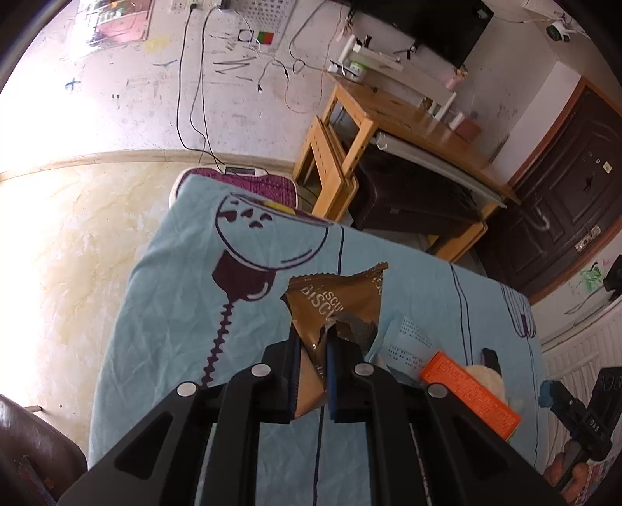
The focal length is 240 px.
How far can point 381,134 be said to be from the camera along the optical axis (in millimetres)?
701

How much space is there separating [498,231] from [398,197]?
1364 millimetres

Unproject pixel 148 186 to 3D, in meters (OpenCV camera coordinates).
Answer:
(-0.942, -0.456, 1.086)

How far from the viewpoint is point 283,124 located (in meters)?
1.194

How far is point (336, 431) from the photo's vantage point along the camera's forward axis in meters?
0.132

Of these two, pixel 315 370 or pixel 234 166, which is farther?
pixel 234 166

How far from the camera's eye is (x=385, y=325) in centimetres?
19.0

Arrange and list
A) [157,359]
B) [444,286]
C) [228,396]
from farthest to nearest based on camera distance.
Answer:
[444,286], [157,359], [228,396]

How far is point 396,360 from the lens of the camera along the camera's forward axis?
16.9 cm

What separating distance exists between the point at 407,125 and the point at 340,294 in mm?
812

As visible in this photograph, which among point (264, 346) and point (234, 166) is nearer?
point (264, 346)

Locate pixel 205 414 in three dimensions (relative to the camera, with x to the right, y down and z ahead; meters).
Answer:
(-0.036, 0.050, 0.063)

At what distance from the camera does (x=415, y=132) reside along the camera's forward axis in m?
0.660

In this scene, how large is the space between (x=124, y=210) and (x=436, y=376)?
4.607ft

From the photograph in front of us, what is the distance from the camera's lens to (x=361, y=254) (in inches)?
8.77

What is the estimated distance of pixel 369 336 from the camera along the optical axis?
118 millimetres

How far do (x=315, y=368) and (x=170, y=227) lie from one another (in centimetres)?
16.0

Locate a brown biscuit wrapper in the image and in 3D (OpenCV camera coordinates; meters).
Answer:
(334, 308), at (0.011, 0.020, 0.110)
